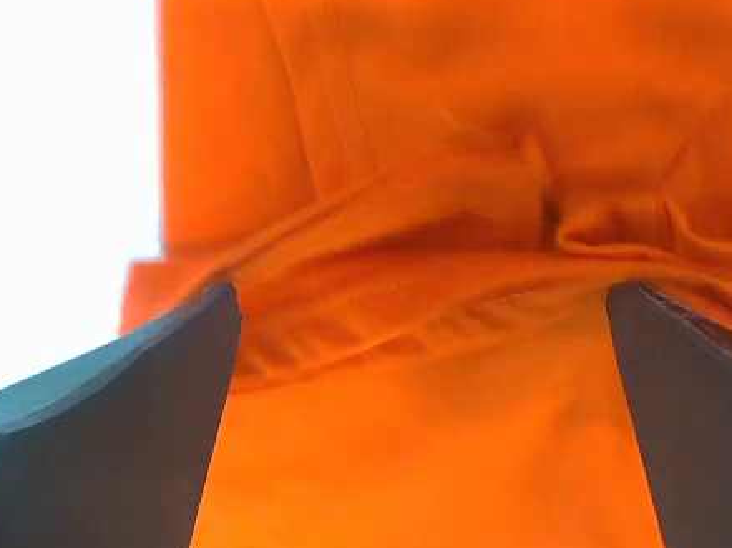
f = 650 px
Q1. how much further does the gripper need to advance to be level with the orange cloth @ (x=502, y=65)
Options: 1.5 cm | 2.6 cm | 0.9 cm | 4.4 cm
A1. 4.4 cm

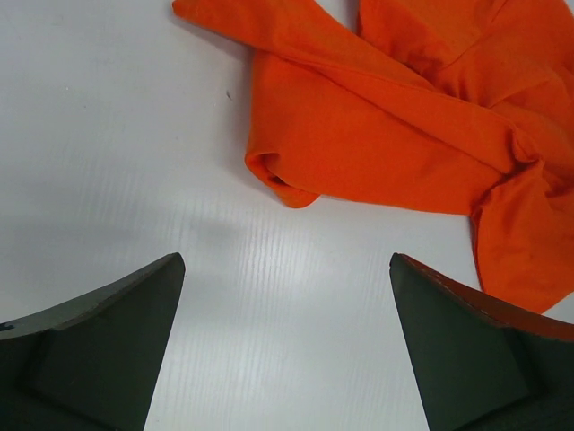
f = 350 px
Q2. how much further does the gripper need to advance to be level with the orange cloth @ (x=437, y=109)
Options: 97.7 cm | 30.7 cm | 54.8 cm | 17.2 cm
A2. 17.2 cm

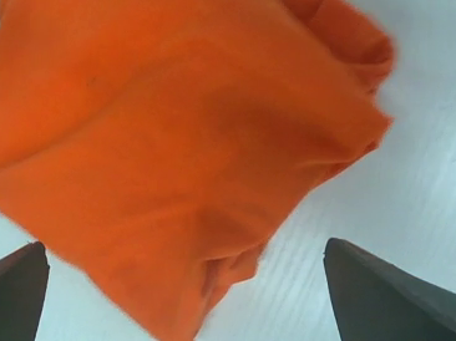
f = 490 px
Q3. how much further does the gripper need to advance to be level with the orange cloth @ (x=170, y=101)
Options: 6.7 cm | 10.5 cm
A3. 10.5 cm

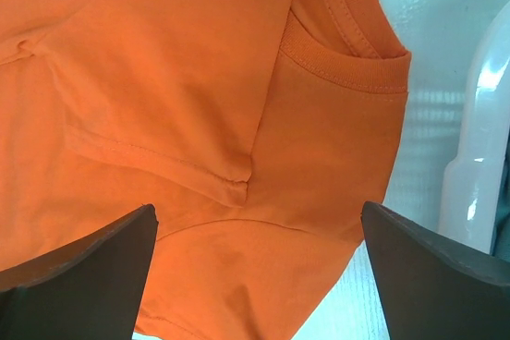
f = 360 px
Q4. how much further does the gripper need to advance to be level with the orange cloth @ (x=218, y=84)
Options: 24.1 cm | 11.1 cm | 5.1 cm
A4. 11.1 cm

